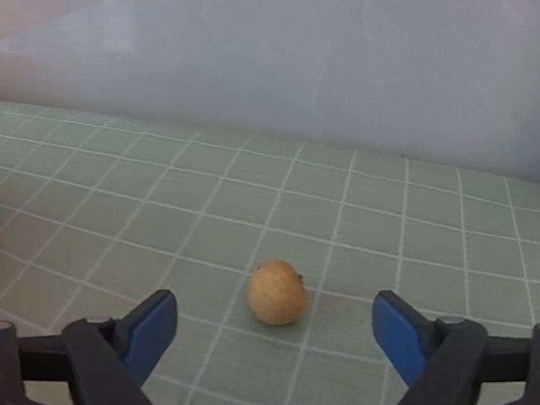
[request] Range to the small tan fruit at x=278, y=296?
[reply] ~187 mm
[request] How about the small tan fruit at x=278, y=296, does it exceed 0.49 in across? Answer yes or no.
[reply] Yes
